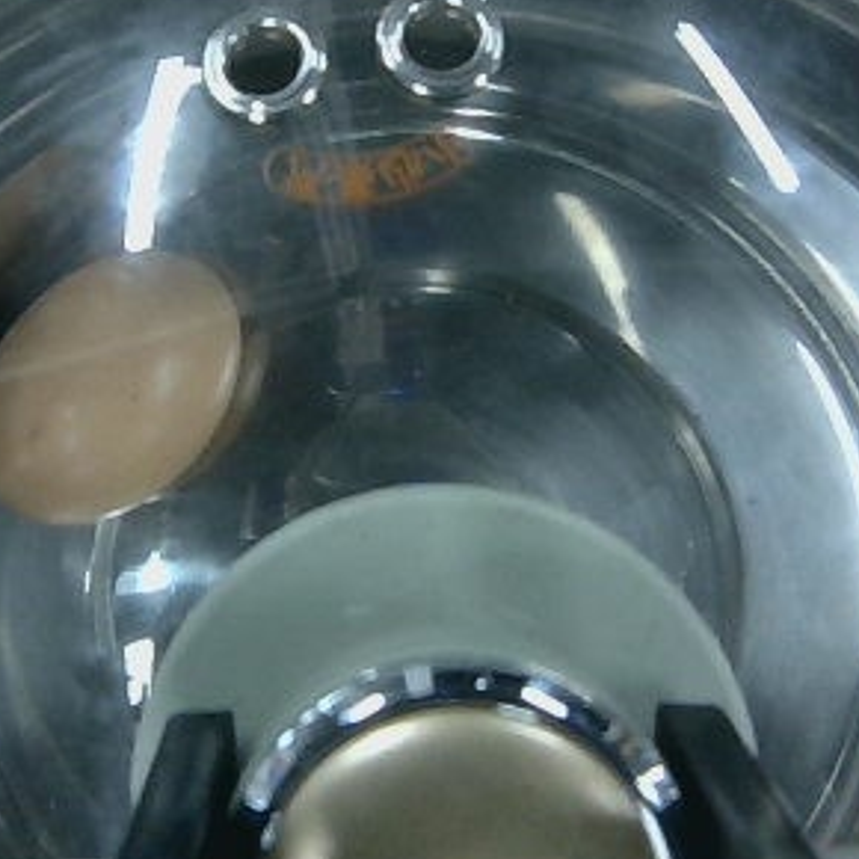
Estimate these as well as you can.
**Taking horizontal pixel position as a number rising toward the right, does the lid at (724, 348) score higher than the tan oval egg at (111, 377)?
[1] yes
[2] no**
1

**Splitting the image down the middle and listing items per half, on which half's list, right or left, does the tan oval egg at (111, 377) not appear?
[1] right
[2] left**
1

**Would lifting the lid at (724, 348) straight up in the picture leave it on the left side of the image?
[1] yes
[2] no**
2

